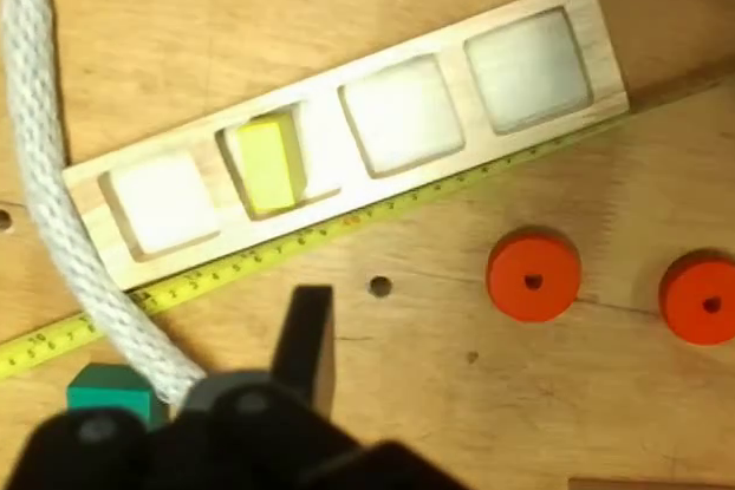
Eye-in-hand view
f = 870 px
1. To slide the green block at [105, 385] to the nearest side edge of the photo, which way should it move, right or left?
Left
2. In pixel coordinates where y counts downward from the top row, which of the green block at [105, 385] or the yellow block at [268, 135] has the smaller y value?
The yellow block
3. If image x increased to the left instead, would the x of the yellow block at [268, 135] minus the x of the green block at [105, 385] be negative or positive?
Negative
